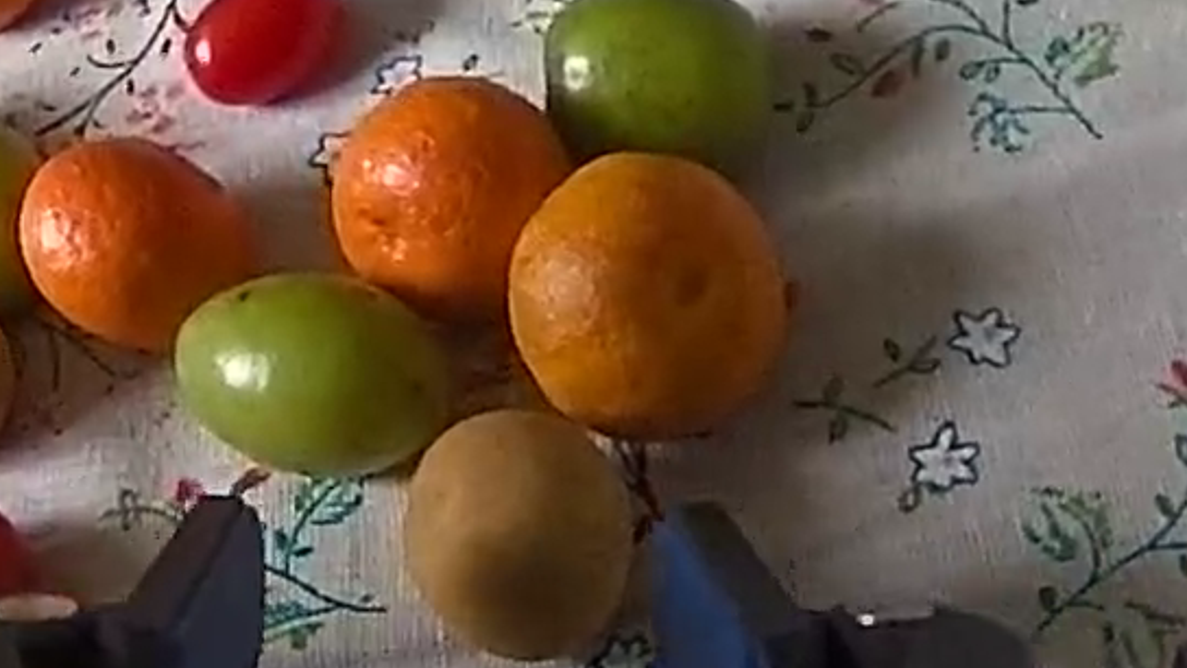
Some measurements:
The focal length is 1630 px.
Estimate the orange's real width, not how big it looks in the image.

Probably around 0.035 m.

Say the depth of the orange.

It's roughly 0.188 m from the lens.

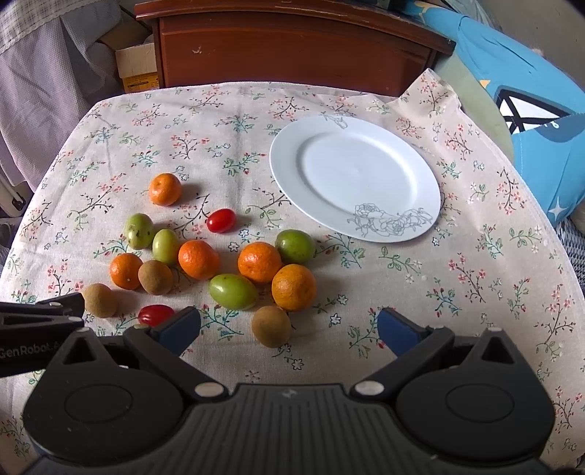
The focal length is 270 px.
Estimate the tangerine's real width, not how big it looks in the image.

Probably around 0.033 m.

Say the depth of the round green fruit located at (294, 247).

It's roughly 0.213 m from the lens.

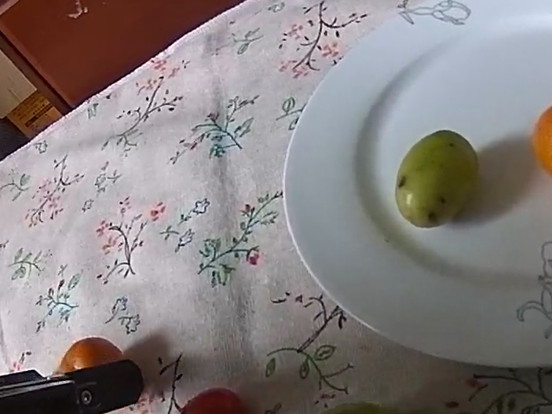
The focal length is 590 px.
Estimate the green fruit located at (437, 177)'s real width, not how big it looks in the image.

Probably around 0.029 m.

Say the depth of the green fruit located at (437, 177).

It's roughly 0.195 m from the lens.

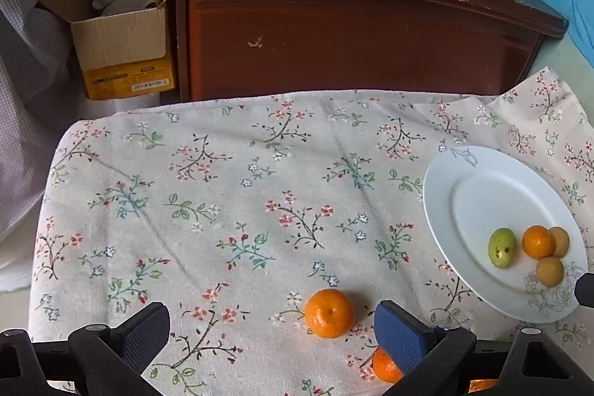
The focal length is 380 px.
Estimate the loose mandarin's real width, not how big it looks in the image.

Probably around 0.033 m.

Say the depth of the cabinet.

It's roughly 0.347 m from the lens.

